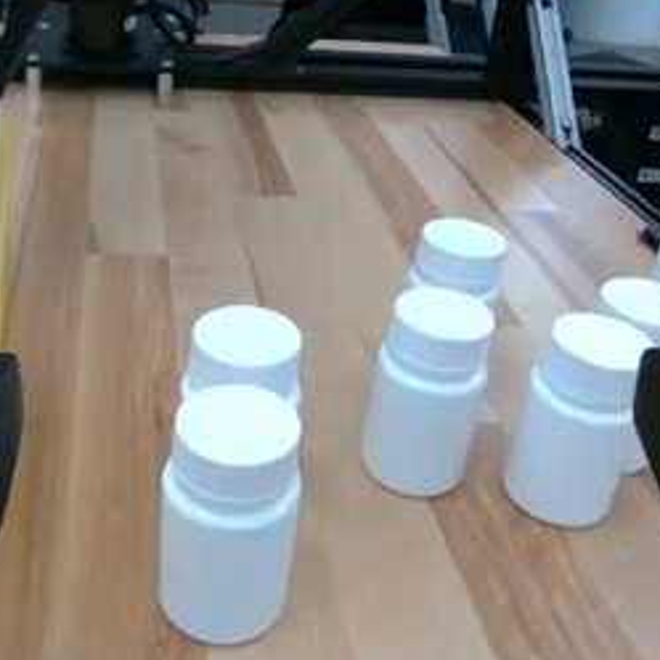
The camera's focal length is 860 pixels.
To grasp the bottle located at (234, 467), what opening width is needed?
I'd put it at 3.8 cm.
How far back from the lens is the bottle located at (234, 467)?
About 22.6 cm from the camera.
